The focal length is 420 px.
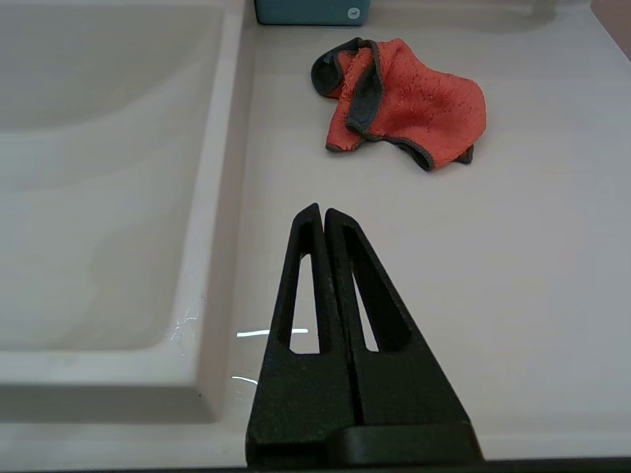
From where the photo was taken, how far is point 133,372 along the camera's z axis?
0.19 metres

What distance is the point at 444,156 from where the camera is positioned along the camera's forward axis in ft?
1.08

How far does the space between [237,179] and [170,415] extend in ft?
0.54

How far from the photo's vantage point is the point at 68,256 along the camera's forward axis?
1.101 ft

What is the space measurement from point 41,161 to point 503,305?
16.95 inches

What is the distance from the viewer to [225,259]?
263 mm

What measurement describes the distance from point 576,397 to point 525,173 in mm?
171

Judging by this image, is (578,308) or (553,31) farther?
(553,31)

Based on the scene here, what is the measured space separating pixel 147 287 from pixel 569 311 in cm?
28.4

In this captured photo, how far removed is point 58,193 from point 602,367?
439 millimetres

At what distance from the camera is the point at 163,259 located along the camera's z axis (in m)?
0.31

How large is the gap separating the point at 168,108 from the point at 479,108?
26.9cm

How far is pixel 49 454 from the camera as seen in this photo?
0.22 meters

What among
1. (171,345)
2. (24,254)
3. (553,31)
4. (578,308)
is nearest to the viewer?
(171,345)

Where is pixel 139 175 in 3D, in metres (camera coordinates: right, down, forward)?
(-0.157, -0.054, 0.370)

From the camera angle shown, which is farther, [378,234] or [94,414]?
[378,234]

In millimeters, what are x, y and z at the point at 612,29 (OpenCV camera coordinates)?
(304, -212, 447)

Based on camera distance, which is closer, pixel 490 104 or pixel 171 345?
pixel 171 345

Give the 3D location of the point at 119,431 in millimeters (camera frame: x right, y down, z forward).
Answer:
(-108, 108, 228)

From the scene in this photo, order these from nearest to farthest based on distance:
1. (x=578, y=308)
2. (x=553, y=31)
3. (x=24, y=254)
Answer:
1. (x=578, y=308)
2. (x=24, y=254)
3. (x=553, y=31)

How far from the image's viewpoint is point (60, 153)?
410 mm

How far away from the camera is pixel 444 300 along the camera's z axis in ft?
0.91

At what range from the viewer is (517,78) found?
40.2cm
